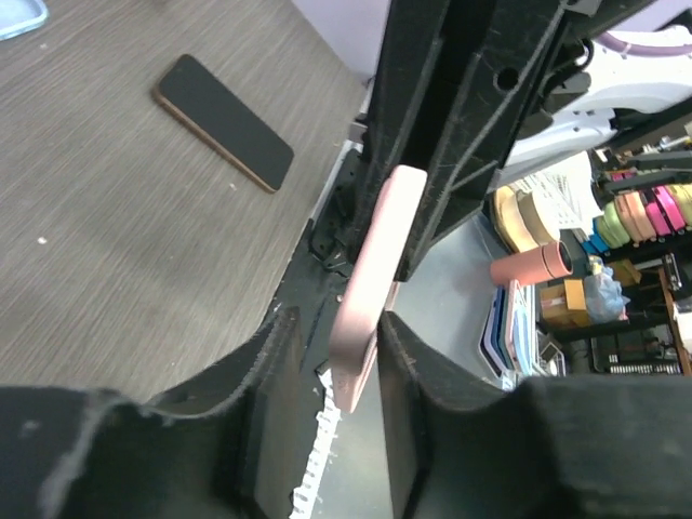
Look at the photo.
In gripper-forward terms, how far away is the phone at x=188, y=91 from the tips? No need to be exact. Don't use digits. thirty-three centimetres
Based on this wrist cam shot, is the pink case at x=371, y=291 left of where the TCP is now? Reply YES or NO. NO
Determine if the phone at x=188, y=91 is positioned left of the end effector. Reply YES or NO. YES
